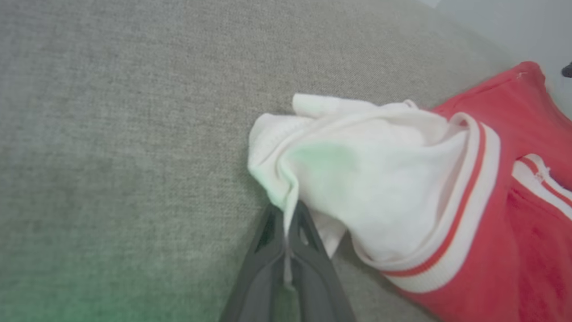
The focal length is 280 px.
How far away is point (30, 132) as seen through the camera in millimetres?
83

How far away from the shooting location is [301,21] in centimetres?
16.0

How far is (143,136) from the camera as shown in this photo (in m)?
0.094

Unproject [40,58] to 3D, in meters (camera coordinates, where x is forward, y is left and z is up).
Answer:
(0.095, 0.086, 0.036)

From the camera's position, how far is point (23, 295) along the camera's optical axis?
6.6 centimetres

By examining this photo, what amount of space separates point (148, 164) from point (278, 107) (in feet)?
0.185

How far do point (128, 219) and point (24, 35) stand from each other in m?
0.081

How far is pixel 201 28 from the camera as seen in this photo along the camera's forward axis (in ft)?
0.424

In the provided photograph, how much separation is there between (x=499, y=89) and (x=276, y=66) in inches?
7.57

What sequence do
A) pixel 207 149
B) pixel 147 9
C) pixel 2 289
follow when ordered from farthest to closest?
pixel 147 9 → pixel 207 149 → pixel 2 289

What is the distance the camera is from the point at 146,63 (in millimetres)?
109

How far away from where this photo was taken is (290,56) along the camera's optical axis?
140mm

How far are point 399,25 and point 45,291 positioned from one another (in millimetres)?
244

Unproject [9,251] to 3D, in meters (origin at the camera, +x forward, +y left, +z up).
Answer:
(0.068, 0.070, -0.023)

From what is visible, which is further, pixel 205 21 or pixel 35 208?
pixel 205 21

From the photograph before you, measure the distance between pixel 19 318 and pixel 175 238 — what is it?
0.039 metres

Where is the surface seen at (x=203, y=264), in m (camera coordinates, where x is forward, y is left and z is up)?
(0.083, 0.024, -0.031)

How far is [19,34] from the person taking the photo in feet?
0.319

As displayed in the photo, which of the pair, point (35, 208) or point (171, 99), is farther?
point (171, 99)

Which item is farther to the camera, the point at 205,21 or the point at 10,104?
the point at 205,21

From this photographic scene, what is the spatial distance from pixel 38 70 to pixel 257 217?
0.297 ft

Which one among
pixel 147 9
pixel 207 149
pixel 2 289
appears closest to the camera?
pixel 2 289

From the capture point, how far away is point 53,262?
7.1 cm
